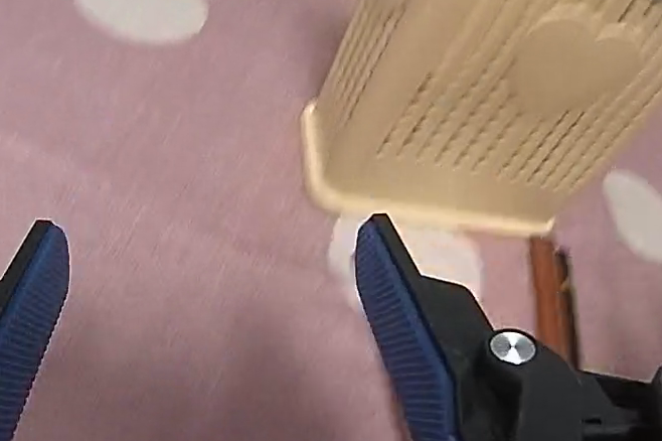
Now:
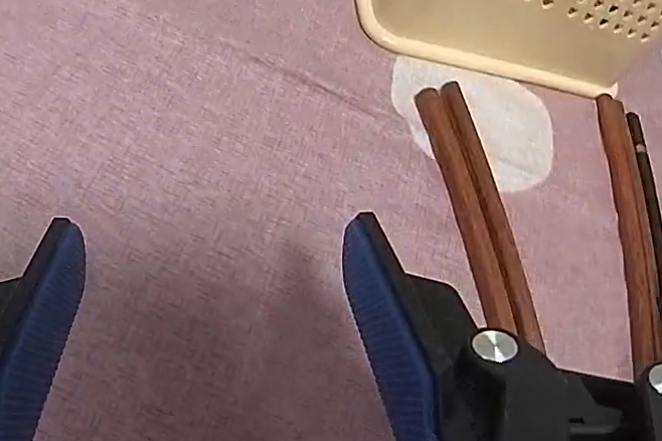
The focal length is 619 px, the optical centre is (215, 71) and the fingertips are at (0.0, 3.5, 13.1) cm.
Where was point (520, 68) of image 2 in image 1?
[457, 217]
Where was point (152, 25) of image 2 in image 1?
[122, 197]
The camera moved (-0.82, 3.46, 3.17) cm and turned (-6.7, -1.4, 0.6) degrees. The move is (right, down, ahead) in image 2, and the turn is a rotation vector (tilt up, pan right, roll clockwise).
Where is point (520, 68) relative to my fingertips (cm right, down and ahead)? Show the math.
Same point in image 1: (457, 217)
Lens distortion: too large to triangulate
Depth by eye ≈ 22.4 cm
Right of the camera ≈ 12.1 cm
Down from the camera ≈ -0.1 cm
From the fingertips = (right, down, depth) - fingertips = (12.1, -0.1, 22.4) - (0.0, 3.5, 13.1) = (12.1, -3.6, 9.3) cm
Between the fingers? no
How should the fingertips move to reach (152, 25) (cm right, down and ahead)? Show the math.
Same point in image 1: (122, 197)
Lens distortion: small
Corrected for the turn = (122, 197) rotated by (6.7, 1.4, -0.6) degrees = (140, 124)
Disparity in y = 124 - 25 = 99 px
Pixels from centre = 124 - 71 = 53 px
Depth = (focal length × move down - pixels from centre × move ahead) / disparity = (619 × 3.46 - 53 × 3.17) / 99 = (2141.74 - 168.01) / 99 = 1973.73 / 99 = 19.9 cm
Right of the camera = (x - centre x) × depth / focal length = (152 - 215) × 19.9 / 619 = -2.0 cm
Down from the camera = (y - centre y) × depth / focal length = (25 - 71) × 19.9 / 619 = -1.5 cm
From the fingertips = (right, down, depth) - fingertips = (-2.0, -1.5, 19.9) - (0.0, 3.5, 13.1) = (-2.0, -5.0, 6.8) cm
Between the fingers? no
